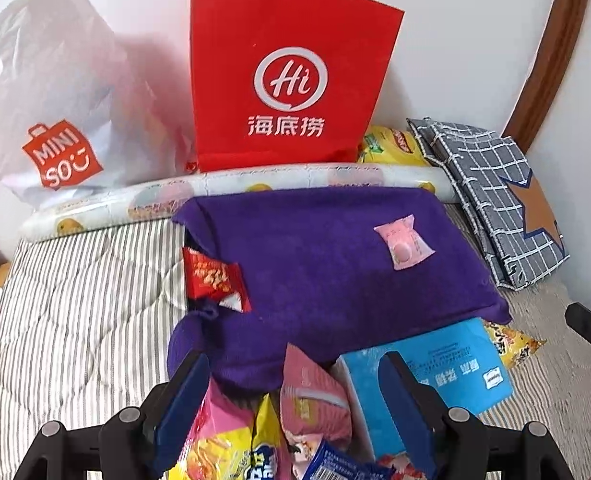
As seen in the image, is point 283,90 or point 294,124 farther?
point 294,124

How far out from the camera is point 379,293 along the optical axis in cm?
30.6

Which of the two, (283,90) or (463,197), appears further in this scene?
(463,197)

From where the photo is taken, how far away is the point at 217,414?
0.159 metres

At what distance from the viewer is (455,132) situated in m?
0.472

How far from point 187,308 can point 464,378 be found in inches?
9.42

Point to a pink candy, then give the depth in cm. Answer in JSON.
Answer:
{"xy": [404, 243], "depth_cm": 33.5}

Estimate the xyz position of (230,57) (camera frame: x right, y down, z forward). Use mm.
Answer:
(-69, -203, 272)

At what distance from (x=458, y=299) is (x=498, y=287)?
0.099 meters

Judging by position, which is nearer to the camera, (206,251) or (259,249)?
(206,251)

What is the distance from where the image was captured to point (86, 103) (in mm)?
221

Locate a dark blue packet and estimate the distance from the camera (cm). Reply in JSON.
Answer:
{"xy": [342, 478], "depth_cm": 14.0}

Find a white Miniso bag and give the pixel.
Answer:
(44, 104)

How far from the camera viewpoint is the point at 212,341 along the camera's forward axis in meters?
0.234

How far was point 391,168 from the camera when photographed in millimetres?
397

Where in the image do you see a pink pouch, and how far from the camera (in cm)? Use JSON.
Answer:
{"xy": [313, 402], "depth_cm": 16.4}

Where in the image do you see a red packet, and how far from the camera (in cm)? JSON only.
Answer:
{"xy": [215, 279], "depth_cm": 25.0}

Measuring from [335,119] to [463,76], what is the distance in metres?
0.337

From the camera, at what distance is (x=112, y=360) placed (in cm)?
22.2

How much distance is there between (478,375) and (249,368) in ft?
0.628

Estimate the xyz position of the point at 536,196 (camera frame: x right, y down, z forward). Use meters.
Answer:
(0.469, -0.105, 0.432)

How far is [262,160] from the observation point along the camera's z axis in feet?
1.280

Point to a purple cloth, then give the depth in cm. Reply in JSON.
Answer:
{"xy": [323, 272], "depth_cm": 31.5}
